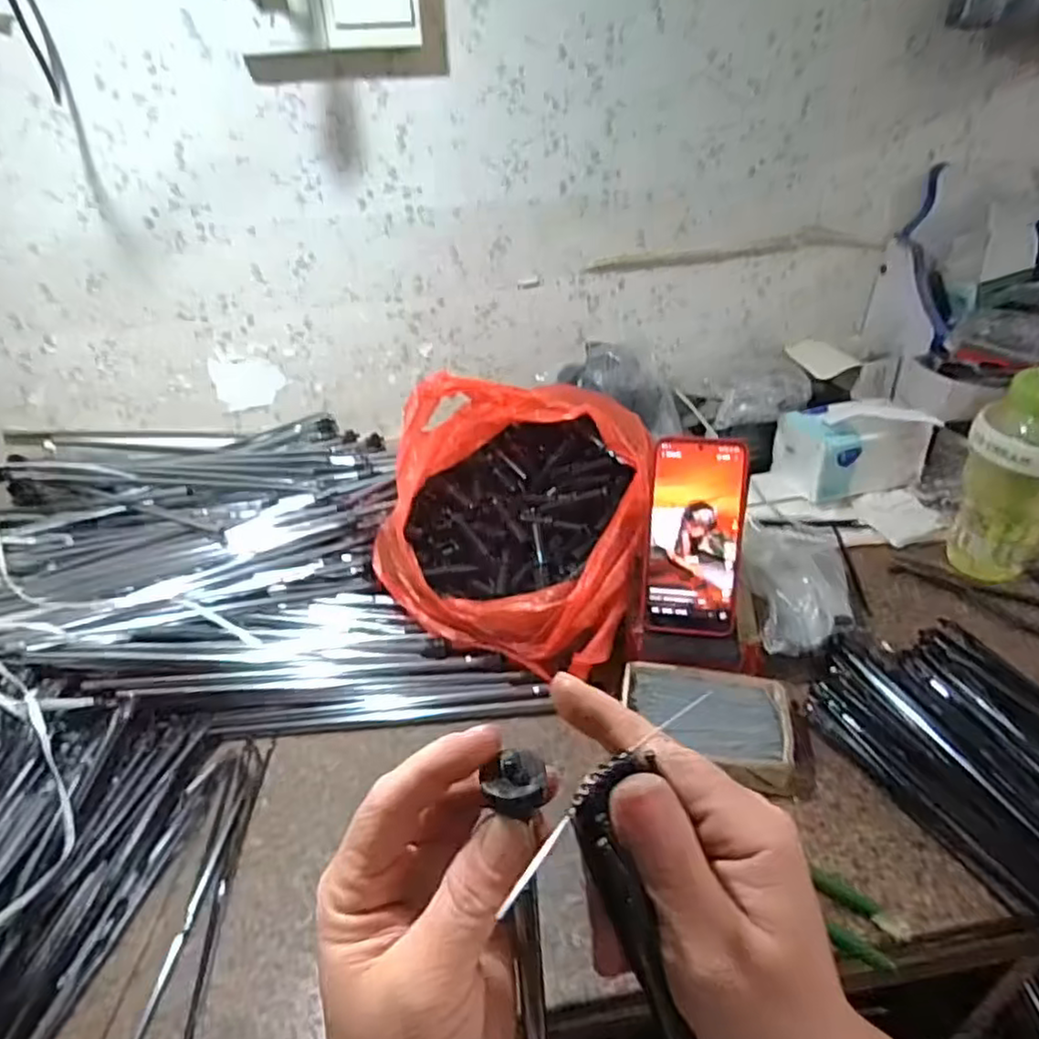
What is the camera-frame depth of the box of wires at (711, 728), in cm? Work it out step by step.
Edges: (621, 699), (793, 727)
Actual size across the view ≈ 14.1 cm
Apparent size = √((793 − 621)² + (727 − 699)²) = 174 px
Focal length ≈ 680 px
Depth = focal length × actual size ÷ apparent size = 680 × 14.1 ÷ 174 = 55.1 cm
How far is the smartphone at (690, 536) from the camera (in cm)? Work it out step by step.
Edges: (705, 438), (689, 634)
Actual size across the view ≈ 16.6 cm
Apparent size = √((705 − 689)² + (634 − 438)²) = 197 px
Depth = focal length × actual size ÷ apparent size = 680 × 16.6 ÷ 197 = 57.3 cm
